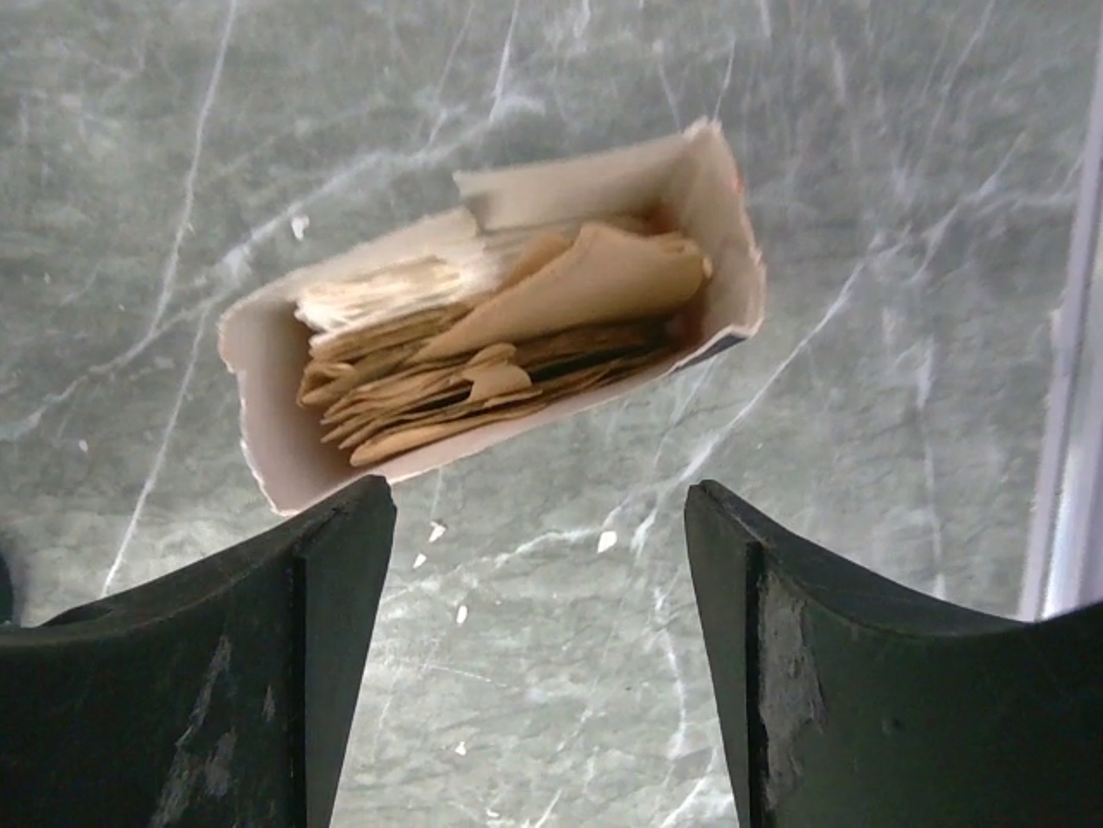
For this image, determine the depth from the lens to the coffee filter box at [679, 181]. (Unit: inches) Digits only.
7.1
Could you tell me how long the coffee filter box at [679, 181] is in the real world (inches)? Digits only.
5.5
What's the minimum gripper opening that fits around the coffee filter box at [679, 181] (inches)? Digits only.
2.4
